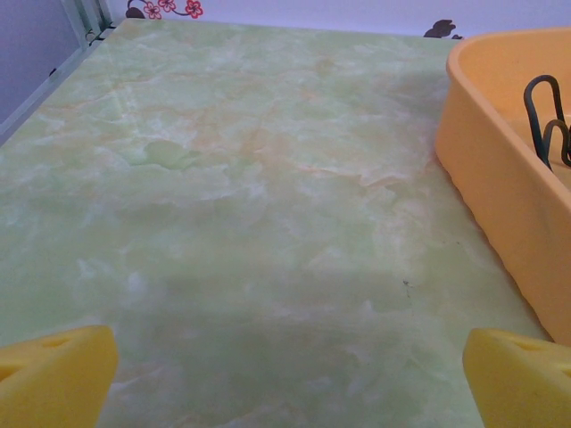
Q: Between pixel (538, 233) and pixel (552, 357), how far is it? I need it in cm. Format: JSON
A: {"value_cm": 10}
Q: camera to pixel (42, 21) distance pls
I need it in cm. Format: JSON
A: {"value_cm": 36}
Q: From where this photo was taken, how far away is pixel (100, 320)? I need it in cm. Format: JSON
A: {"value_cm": 16}
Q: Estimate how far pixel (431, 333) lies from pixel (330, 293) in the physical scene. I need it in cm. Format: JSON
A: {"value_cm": 5}
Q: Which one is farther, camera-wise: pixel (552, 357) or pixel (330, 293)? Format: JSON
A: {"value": "pixel (330, 293)"}
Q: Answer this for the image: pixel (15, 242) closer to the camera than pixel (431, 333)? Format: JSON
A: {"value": false}
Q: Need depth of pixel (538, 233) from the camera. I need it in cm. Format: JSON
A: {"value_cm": 15}
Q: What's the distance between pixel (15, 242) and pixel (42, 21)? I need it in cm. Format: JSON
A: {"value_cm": 29}
